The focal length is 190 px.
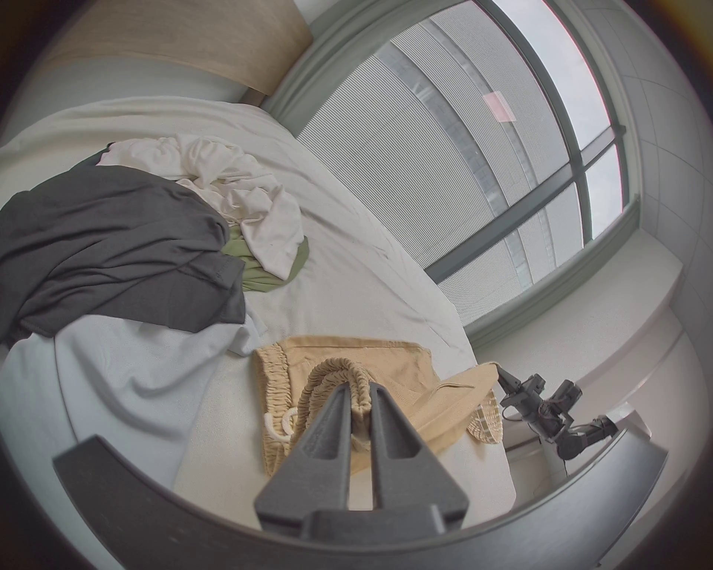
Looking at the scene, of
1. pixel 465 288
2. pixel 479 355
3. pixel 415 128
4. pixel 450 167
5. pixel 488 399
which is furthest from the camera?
pixel 479 355

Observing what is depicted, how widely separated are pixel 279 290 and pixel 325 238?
21.5 cm

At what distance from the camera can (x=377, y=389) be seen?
77mm

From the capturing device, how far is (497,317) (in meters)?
1.489

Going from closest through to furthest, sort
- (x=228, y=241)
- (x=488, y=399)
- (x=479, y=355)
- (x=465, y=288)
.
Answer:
(x=228, y=241), (x=488, y=399), (x=465, y=288), (x=479, y=355)

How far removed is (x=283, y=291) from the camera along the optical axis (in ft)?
0.892

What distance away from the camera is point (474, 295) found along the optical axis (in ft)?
4.921

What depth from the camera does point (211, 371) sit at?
0.138 metres

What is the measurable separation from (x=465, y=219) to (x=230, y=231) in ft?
4.740

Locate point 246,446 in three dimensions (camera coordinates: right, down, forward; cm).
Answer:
(-9.8, 14.5, 12.6)

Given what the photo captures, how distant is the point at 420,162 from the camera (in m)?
1.008

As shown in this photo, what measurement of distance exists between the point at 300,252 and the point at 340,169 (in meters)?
0.942

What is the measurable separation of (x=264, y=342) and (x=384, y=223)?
46.50 inches

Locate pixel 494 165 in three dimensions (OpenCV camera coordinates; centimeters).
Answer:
(92.3, -79.9, 97.2)

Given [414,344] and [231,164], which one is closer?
[231,164]

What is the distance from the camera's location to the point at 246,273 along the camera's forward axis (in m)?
0.221

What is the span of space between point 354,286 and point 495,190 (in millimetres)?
1356

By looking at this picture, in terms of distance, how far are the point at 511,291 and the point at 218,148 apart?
2.079 metres

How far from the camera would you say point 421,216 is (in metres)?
1.220

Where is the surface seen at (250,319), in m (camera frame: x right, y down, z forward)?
(-0.113, 0.037, 0.189)

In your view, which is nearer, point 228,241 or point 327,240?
point 228,241

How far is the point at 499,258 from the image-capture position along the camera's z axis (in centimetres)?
129.0

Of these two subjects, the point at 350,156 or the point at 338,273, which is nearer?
the point at 338,273
